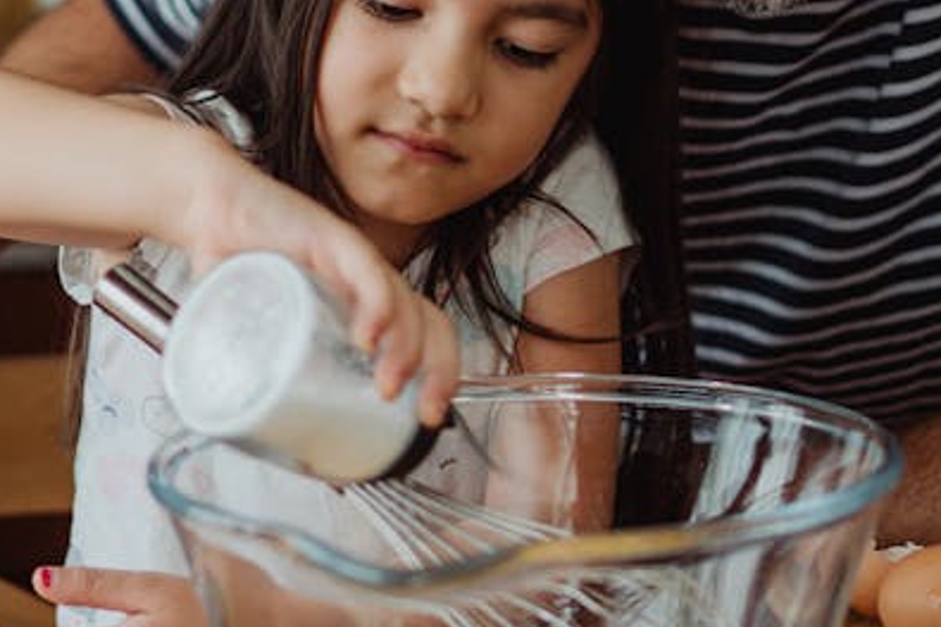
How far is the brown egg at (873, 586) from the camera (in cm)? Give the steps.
Opposite edges: (885, 548), (859, 620)
Actual span ≈ 3.5 cm
Span in the image = √((885 - 859)² + (620 - 548)²) = 77 px
Focal length ≈ 2480 px
Distance = focal length · actual span / span in the image = 2480 · 3.5 / 77 = 112.7 cm
